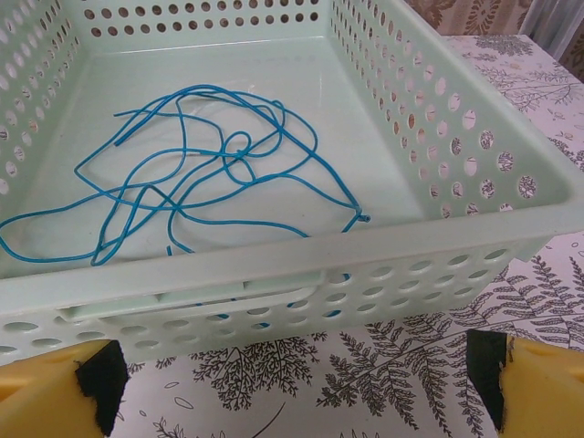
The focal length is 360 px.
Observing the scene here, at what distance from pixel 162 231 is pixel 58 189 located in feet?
0.263

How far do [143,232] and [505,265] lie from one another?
0.179 meters

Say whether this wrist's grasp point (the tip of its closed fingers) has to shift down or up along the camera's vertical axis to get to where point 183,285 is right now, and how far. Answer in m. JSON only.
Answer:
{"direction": "up", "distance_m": 0.019}

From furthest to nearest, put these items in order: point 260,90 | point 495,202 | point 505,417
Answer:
point 260,90 > point 495,202 > point 505,417

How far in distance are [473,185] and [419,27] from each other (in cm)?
9.7

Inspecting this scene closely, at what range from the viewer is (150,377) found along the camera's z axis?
152 millimetres

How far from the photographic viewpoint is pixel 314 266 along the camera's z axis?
96 mm

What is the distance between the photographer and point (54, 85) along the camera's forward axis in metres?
0.266

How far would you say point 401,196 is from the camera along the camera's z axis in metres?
0.219

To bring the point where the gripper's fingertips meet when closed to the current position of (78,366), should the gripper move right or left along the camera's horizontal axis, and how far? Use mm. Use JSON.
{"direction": "left", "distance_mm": 48}

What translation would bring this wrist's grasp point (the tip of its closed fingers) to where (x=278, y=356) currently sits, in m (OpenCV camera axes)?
(-0.008, 0.026, 0.065)

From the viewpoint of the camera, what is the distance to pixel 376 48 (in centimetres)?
25.2

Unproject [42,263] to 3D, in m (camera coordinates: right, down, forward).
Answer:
(-0.134, 0.024, 0.187)

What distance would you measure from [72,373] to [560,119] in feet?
1.148

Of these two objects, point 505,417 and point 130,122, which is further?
point 130,122

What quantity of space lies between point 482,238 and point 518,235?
0.011 meters

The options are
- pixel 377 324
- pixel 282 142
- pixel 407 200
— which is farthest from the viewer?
pixel 282 142

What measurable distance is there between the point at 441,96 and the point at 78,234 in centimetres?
21.1

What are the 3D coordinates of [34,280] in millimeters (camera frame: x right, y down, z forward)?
(-66, 16, 89)

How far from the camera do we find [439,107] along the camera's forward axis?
7.23 inches

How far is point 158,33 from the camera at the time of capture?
13.28 inches

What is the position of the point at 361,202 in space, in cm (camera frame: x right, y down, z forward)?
(4.1, -1.0, 21.7)

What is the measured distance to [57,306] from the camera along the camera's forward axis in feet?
0.287

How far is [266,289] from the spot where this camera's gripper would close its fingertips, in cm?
2.1

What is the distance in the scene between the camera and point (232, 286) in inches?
3.98

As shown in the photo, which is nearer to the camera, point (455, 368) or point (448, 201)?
point (455, 368)

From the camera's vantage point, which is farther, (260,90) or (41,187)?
(260,90)
